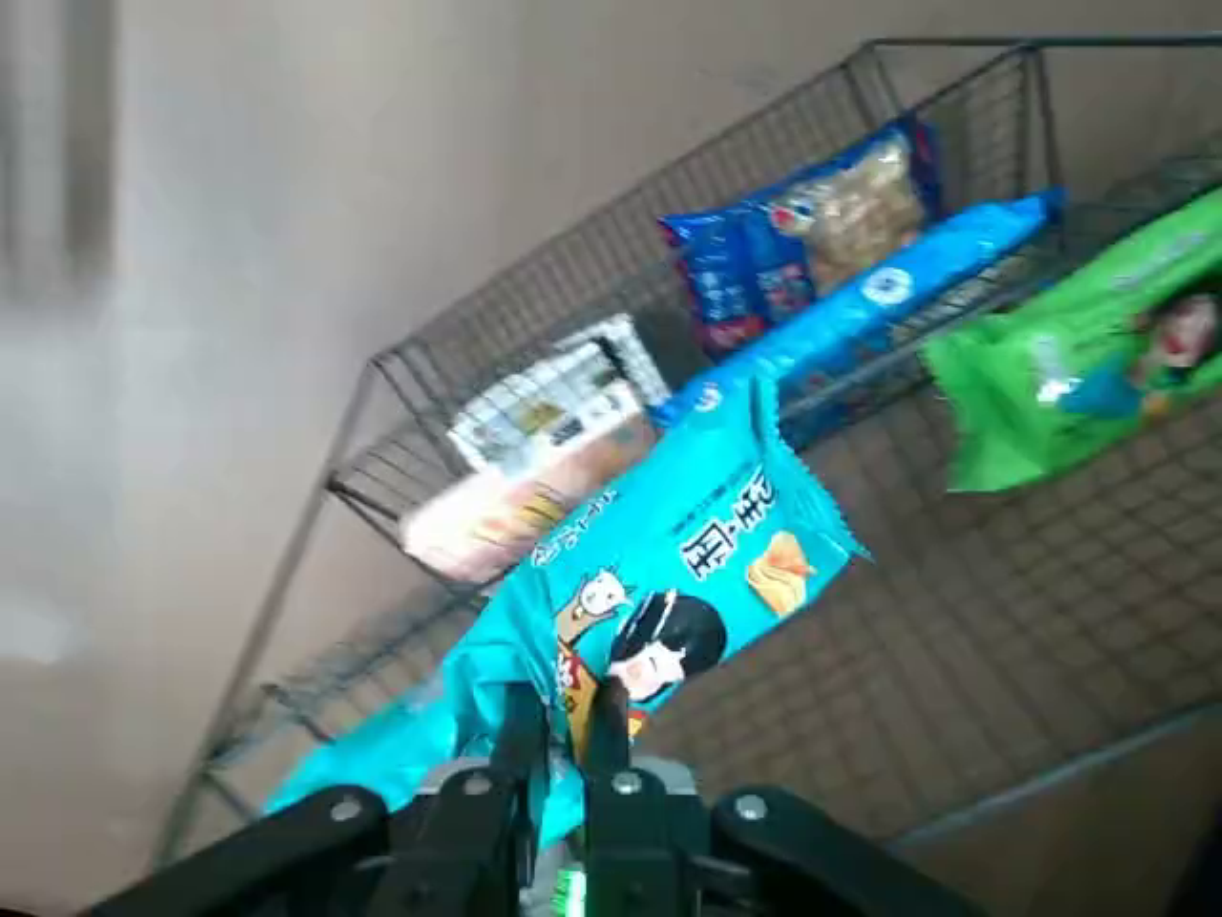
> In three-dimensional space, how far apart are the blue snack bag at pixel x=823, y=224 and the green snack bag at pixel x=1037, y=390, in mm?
332
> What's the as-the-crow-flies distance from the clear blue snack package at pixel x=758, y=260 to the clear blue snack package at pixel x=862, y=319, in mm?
149
